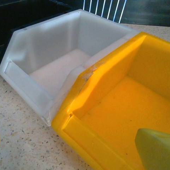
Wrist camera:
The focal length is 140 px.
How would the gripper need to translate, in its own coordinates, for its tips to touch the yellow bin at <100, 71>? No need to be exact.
Go 3 cm to the right, 2 cm up and 7 cm forward.
